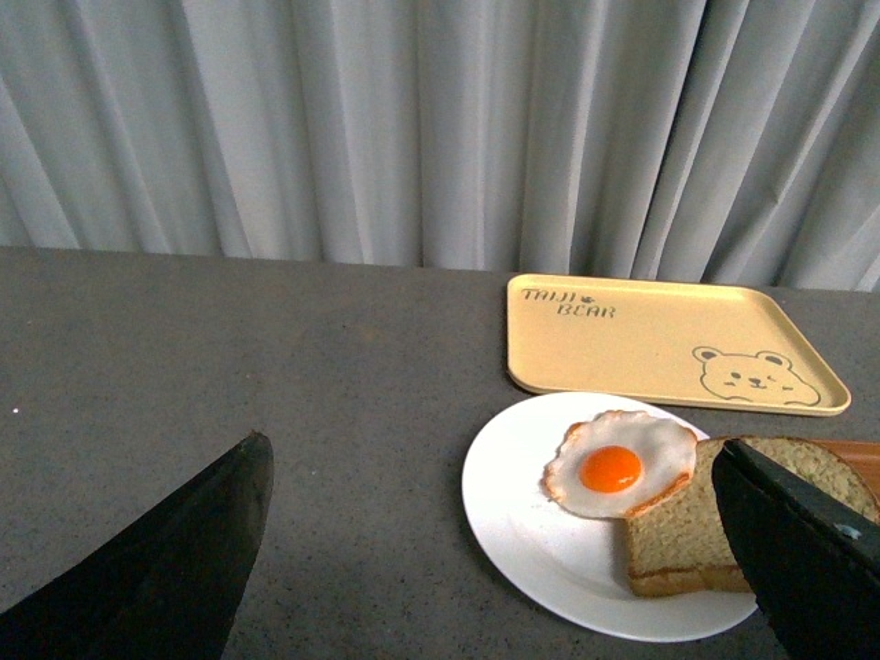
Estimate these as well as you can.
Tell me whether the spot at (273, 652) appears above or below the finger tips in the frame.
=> below
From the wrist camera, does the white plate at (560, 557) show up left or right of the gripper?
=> right
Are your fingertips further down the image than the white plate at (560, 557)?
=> no
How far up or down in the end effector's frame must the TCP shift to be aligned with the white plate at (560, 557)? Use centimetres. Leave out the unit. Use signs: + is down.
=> 22.7
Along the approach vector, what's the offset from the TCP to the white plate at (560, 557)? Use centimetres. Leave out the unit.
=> 15.5
